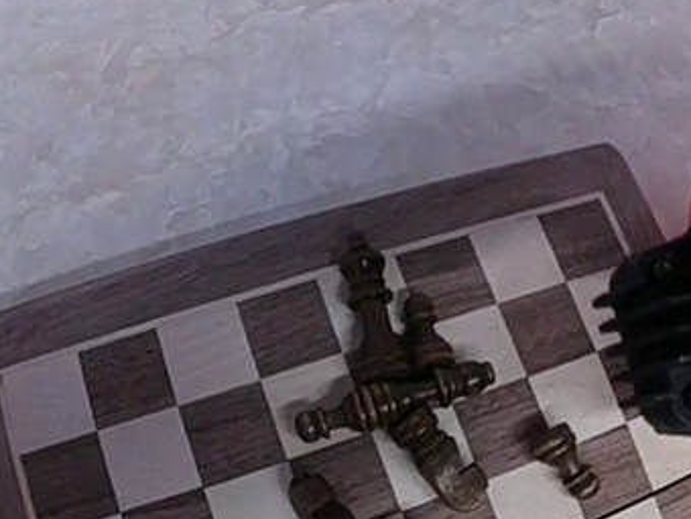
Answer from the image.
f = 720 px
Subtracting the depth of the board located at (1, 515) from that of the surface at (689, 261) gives -101 millimeters.
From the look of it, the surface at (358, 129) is 320 millimeters from the camera.
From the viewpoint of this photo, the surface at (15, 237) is 289 millimeters away.
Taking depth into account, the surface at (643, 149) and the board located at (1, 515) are 322 millimeters apart.
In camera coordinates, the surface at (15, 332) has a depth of 248 millimeters.
